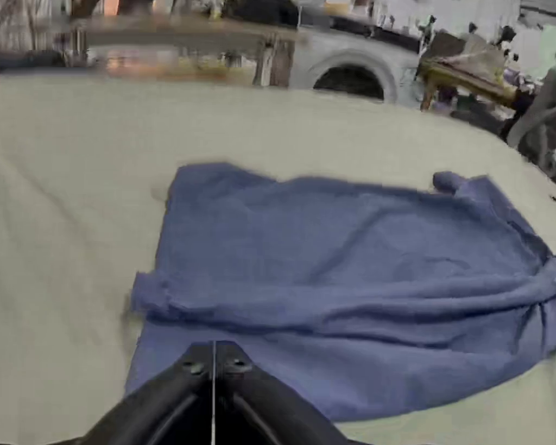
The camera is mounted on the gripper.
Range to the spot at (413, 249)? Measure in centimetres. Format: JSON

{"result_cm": 34.9}

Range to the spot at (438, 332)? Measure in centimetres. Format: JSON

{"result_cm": 27.1}

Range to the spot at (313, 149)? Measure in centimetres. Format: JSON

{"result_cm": 54.2}

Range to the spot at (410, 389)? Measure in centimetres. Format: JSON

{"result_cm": 22.0}

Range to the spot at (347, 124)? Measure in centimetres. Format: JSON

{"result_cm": 70.6}

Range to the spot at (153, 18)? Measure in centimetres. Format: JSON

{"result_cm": 85.4}

